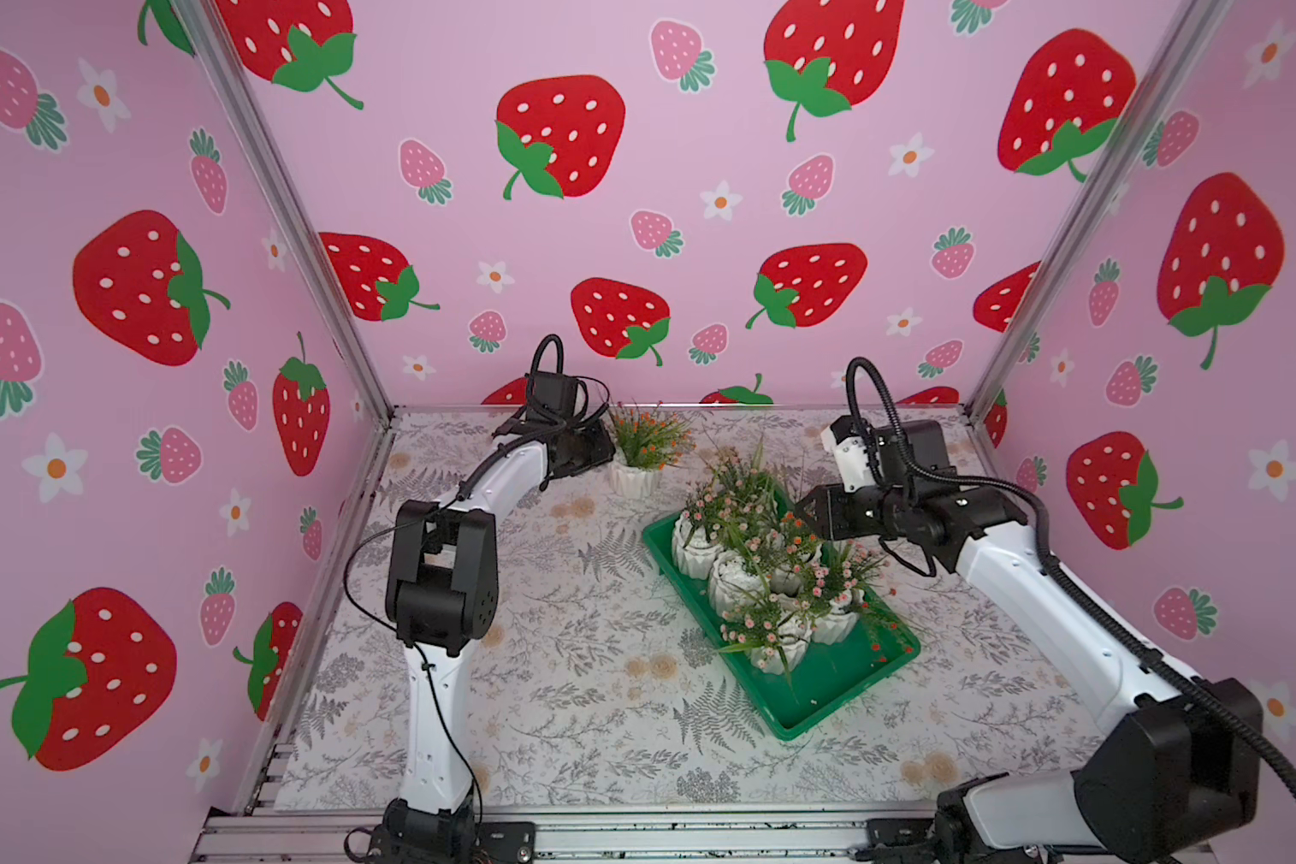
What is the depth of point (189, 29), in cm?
74.5
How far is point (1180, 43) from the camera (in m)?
0.768
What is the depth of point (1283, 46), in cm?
66.8
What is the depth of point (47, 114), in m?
0.576
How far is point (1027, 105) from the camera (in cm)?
85.0
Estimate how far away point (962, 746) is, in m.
0.836
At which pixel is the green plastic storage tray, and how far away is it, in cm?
(833, 677), 89.4 cm
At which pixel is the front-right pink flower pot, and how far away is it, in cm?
(837, 624), 88.1 cm
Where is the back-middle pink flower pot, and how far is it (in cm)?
(738, 495), 92.9 cm
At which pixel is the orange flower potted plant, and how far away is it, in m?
(802, 541), 0.864 m
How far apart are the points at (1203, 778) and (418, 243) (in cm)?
111.0
